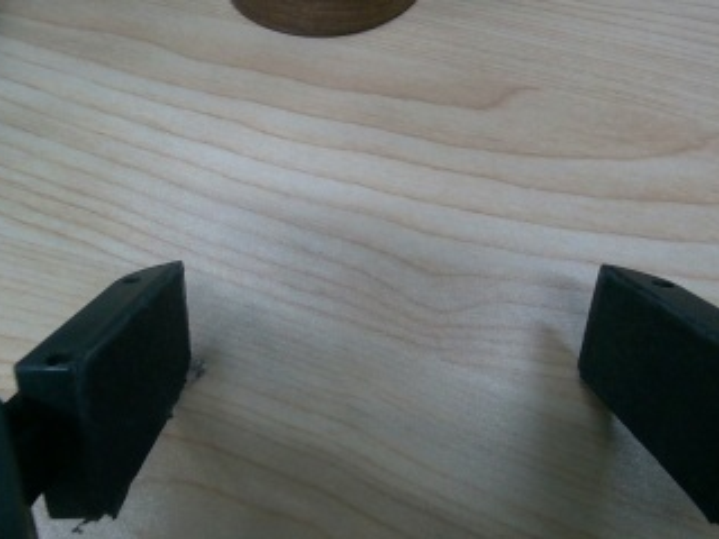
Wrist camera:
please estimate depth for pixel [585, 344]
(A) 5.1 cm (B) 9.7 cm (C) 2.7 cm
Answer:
B
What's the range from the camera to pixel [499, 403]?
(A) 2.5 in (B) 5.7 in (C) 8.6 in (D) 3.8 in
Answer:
D
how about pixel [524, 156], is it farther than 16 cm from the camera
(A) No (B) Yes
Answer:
A
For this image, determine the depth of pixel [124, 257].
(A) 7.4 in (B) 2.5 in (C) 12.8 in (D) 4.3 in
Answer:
D
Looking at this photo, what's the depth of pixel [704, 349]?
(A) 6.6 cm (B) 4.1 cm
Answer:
A
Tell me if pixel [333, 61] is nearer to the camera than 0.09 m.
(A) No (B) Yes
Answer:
A
